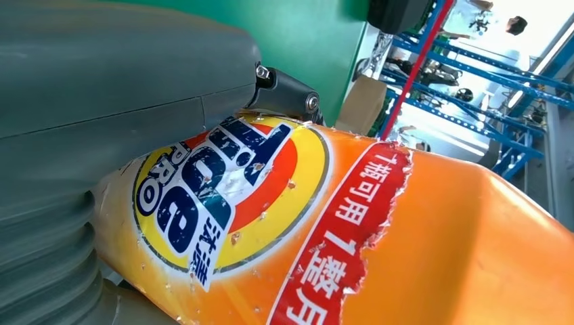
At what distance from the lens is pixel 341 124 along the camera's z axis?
1.123 m

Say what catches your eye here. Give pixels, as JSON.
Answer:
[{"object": "orange bottle", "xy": [379, 237]}]
